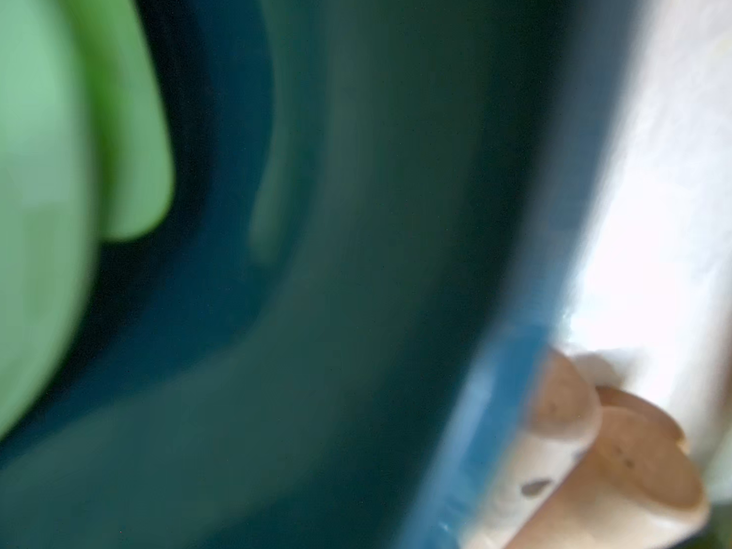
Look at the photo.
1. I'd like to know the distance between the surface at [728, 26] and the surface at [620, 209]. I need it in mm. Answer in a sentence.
That's roughly 31 mm.
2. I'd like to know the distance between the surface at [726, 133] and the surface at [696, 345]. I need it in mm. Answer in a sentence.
That's roughly 55 mm.
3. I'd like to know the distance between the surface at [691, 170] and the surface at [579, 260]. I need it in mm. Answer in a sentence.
That's roughly 26 mm.
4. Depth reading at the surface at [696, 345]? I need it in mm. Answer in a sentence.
I'd estimate 92 mm.
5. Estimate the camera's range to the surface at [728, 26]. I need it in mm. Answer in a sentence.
The camera is 56 mm from the surface at [728, 26].
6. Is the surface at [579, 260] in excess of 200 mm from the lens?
nope
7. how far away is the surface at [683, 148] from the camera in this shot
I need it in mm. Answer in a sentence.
The camera is 65 mm from the surface at [683, 148].
